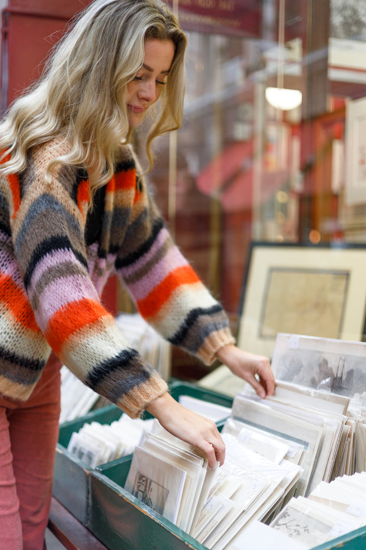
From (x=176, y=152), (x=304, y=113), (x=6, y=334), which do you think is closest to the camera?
(x=6, y=334)

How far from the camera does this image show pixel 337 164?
10.3ft

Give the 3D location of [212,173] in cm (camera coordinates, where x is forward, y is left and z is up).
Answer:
(478, -26, 88)

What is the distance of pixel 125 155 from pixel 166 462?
77 centimetres

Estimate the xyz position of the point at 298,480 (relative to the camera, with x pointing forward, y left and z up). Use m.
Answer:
(1.18, -0.25, -0.44)

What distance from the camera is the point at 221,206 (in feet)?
15.5

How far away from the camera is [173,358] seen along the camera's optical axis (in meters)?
2.68

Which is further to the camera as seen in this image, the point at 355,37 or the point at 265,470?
the point at 355,37

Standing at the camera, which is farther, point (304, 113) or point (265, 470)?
point (304, 113)

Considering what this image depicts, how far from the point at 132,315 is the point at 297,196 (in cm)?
182

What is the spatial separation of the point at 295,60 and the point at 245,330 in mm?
1599

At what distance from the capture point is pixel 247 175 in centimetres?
474

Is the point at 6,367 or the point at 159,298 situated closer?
the point at 6,367

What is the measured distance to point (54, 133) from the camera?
47.2 inches

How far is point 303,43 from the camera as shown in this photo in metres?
2.87

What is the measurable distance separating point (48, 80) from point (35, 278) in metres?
0.45

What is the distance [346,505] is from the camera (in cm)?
103

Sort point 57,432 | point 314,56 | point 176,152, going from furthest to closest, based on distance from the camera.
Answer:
1. point 176,152
2. point 314,56
3. point 57,432

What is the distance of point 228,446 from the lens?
1336 millimetres

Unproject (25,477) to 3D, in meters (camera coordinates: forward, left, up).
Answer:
(1.43, 0.41, -0.53)

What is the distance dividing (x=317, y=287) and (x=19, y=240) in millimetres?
1603

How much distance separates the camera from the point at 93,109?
3.85 ft

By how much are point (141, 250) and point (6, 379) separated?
535 mm
